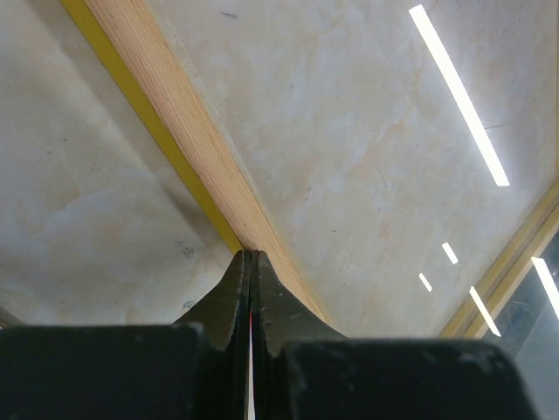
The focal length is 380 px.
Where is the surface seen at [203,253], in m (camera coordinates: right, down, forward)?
(-0.032, 0.018, 0.157)

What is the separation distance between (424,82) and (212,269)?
161 mm

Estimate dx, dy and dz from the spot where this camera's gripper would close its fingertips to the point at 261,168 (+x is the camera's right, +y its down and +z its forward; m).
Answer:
(0.003, -0.037, 0.016)

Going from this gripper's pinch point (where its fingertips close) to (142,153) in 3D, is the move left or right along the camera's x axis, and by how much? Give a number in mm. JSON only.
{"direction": "left", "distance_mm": 37}

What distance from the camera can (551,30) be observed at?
0.305 meters

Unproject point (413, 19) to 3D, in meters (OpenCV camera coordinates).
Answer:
(0.070, -0.099, 0.202)

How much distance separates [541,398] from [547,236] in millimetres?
333

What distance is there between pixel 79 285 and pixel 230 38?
105 millimetres

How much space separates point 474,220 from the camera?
30.7 centimetres

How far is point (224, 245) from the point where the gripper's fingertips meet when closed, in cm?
1.9

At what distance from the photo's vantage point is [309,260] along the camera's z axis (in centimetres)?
19.9

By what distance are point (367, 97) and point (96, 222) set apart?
14.2 centimetres

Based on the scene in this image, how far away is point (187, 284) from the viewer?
0.511ft

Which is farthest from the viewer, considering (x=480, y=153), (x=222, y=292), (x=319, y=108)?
(x=480, y=153)

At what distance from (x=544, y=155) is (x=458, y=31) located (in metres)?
0.196

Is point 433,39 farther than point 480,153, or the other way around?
point 480,153

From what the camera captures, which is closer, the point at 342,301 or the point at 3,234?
the point at 3,234

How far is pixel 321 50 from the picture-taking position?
0.555 feet

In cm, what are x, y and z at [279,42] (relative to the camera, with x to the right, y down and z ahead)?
(0.0, -6.8, 15.4)

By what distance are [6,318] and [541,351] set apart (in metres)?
0.588

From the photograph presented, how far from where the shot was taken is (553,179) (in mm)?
391

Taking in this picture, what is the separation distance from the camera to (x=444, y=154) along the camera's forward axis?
254 mm

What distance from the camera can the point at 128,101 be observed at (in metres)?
0.123

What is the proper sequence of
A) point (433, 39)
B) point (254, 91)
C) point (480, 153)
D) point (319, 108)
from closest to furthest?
point (254, 91)
point (319, 108)
point (433, 39)
point (480, 153)

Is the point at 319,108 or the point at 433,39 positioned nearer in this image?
the point at 319,108

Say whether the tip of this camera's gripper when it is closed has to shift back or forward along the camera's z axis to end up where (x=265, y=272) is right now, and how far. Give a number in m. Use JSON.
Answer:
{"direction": "back", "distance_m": 0.030}

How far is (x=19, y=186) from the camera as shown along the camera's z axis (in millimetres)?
109
